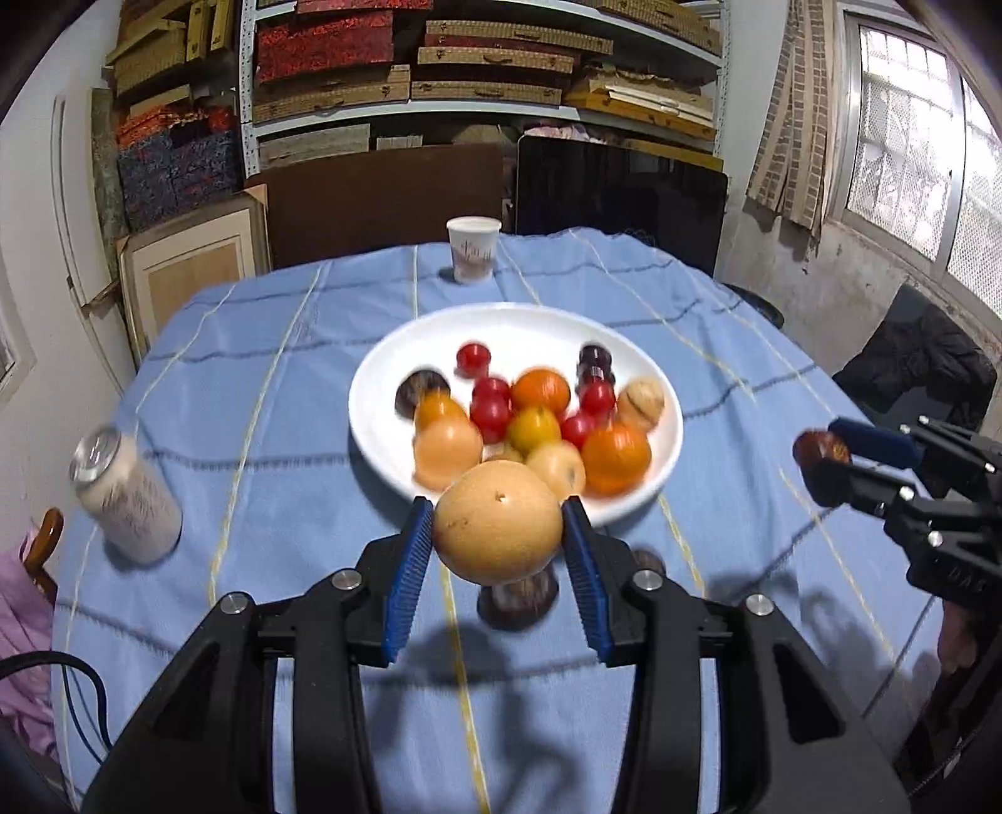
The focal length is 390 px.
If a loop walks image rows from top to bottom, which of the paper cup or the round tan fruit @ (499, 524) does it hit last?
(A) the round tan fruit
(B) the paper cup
(A) the round tan fruit
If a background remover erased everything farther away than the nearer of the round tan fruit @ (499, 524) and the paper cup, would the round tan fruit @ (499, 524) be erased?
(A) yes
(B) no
(B) no
